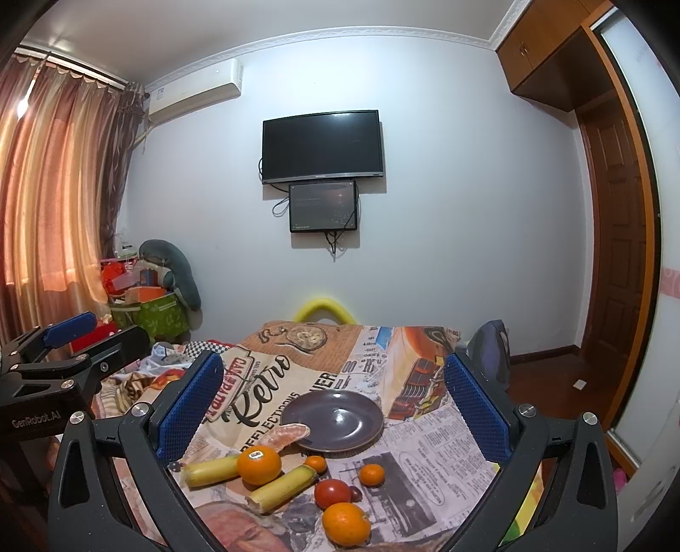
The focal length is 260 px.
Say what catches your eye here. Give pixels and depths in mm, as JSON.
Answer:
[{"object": "plate", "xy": [336, 421], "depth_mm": 459}, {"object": "peeled segment", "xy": [289, 435], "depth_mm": 377}]

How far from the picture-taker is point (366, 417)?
0.459 m

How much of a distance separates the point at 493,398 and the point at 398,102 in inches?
70.13

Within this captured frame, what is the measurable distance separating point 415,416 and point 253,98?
6.470ft

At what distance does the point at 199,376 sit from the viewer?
9.4 cm

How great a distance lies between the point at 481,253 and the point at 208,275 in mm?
1806

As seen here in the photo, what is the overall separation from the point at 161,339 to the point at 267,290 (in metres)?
0.783

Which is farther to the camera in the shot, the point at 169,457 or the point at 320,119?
the point at 320,119

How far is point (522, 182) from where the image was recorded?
133.6 cm

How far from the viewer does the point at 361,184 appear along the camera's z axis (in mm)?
1479

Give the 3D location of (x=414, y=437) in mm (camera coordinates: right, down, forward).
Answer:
(148, 281, 397)

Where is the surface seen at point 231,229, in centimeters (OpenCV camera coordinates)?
(-65.5, -34.1, 160.8)

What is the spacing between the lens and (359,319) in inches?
63.49

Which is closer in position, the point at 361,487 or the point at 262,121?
the point at 361,487

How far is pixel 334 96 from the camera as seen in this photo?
1.396 m

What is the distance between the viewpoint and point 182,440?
73 millimetres

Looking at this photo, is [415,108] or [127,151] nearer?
[415,108]

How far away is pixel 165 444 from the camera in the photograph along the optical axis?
0.062m
